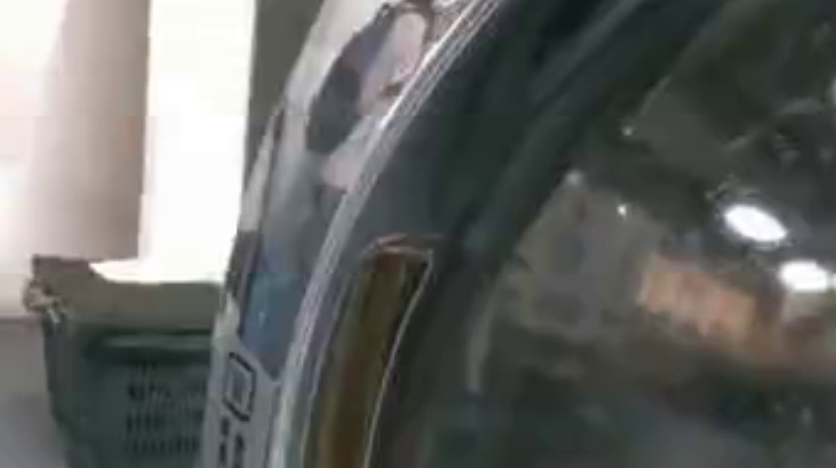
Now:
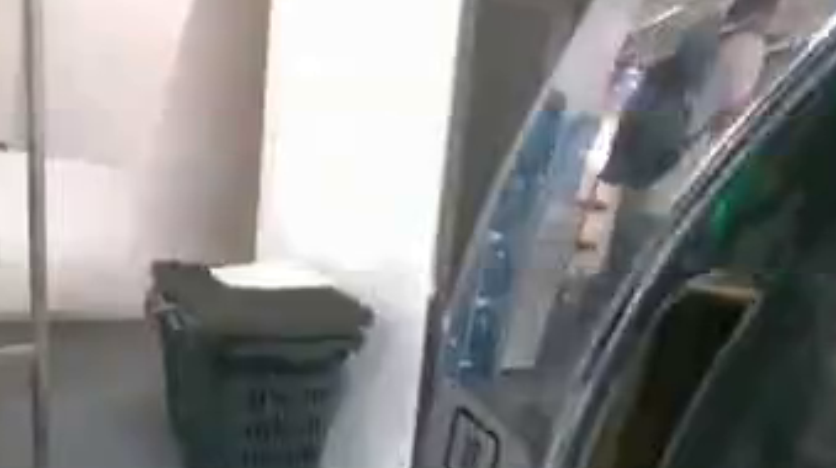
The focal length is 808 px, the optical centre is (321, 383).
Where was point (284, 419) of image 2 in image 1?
[165, 411]
